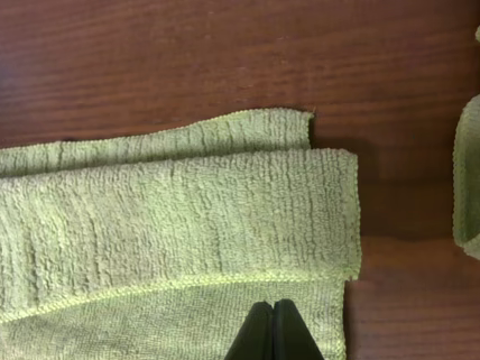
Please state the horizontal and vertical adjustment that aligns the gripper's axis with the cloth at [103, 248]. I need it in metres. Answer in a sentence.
You'd move 0.087 m left and 0.034 m down.
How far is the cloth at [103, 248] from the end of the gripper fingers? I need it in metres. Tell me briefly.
Close to 0.130 m.
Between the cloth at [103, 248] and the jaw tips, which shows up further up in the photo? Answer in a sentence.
The cloth at [103, 248] is further up in the photo.
